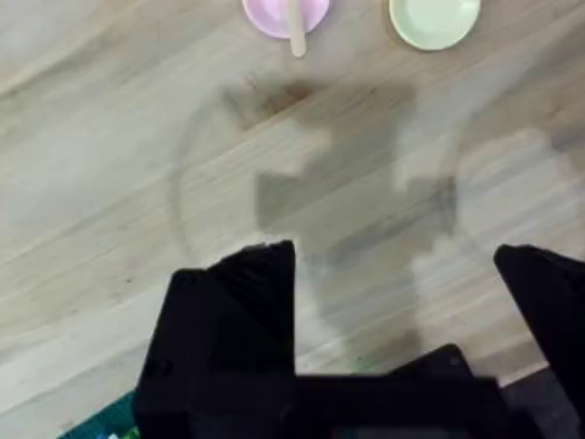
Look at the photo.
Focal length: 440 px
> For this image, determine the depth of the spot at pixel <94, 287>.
That's 45.7 centimeters.
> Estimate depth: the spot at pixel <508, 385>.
It's 46.2 centimeters away.
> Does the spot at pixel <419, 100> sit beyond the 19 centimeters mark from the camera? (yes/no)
yes
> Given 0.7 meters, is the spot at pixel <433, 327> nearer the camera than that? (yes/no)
yes
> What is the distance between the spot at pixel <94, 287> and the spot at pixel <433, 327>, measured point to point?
Best guess: 35.1 centimeters.
